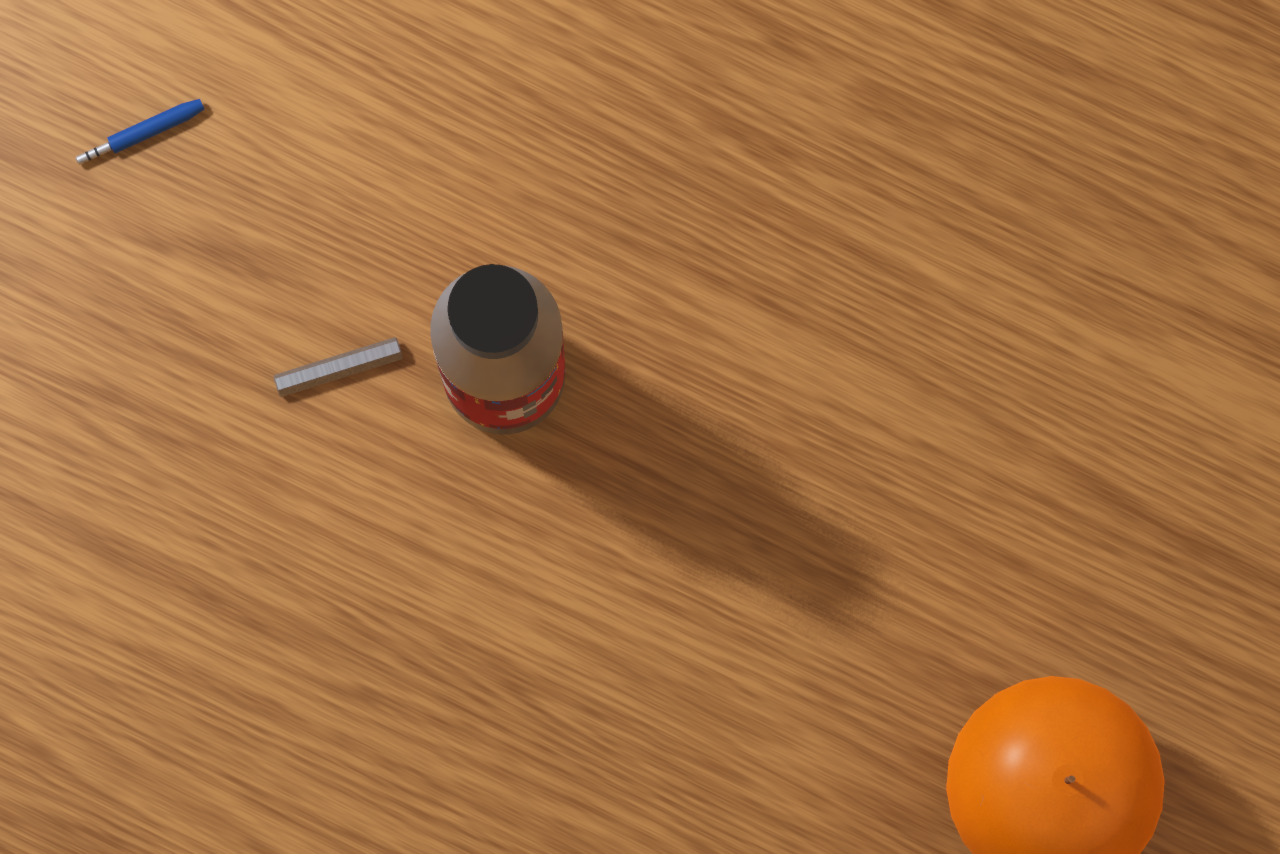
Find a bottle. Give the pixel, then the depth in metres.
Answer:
[499, 348], 1.186 metres

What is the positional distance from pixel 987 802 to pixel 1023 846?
0.020 metres

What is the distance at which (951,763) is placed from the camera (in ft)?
4.156

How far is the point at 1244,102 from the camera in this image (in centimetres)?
134.4

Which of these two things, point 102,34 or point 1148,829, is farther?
point 102,34

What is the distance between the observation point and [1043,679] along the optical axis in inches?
49.93

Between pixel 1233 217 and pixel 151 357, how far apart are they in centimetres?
40.7

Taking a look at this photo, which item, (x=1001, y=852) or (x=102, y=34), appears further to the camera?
(x=102, y=34)

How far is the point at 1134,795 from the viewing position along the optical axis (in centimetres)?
124.2

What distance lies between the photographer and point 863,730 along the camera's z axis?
4.294ft

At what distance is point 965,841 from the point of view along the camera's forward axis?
1.264 meters

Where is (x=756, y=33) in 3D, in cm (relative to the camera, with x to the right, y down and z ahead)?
(4.4, -14.8, 134.5)

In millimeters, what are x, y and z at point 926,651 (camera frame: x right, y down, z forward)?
(105, 83, 1313)

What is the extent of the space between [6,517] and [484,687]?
0.187 metres

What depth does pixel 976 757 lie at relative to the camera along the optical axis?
1250 millimetres

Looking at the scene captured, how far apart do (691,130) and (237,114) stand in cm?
17.0

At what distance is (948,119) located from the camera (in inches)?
52.81
